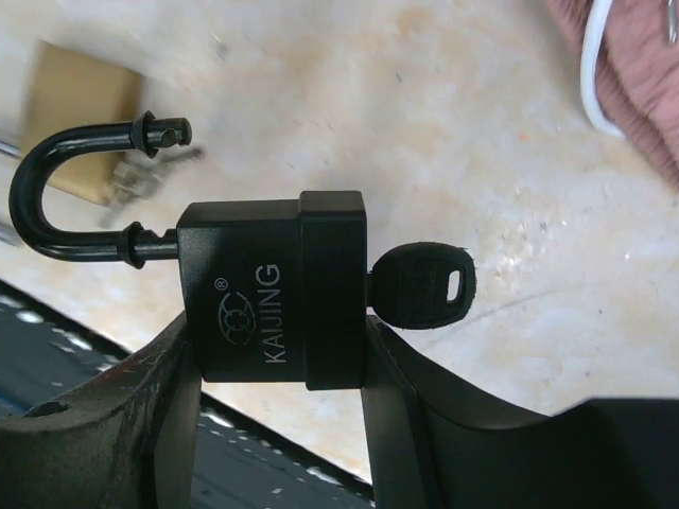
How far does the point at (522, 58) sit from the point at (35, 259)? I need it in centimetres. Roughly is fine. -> Best guess: 26 centimetres.
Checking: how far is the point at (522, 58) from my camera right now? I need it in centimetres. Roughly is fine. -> Looks like 20 centimetres.
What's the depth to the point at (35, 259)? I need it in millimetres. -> 242 millimetres.
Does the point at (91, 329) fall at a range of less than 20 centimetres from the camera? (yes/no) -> no
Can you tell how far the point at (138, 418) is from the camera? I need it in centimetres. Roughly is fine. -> Estimated at 7 centimetres.
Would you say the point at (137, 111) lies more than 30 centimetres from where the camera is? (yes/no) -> no
